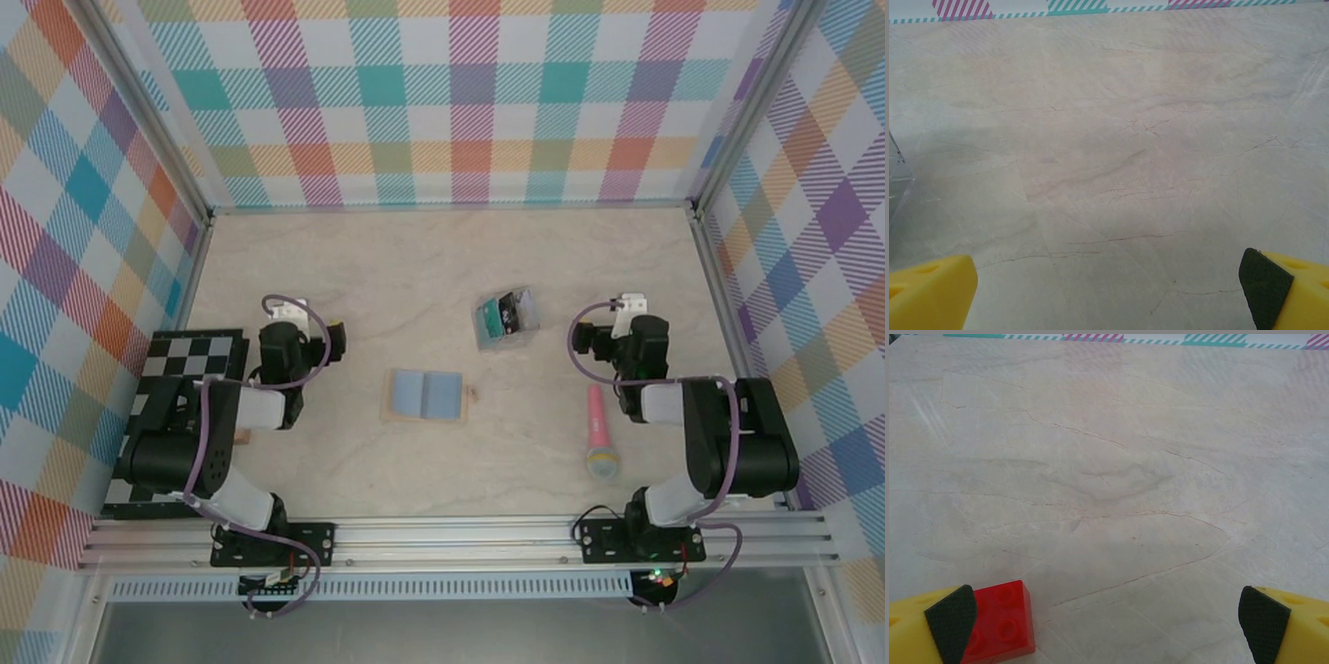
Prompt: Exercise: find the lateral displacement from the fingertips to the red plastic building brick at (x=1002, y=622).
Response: left 1.9 inches

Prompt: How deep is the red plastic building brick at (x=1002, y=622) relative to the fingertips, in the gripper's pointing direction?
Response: 0.7 inches

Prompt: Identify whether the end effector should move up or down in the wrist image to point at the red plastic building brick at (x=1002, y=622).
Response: down

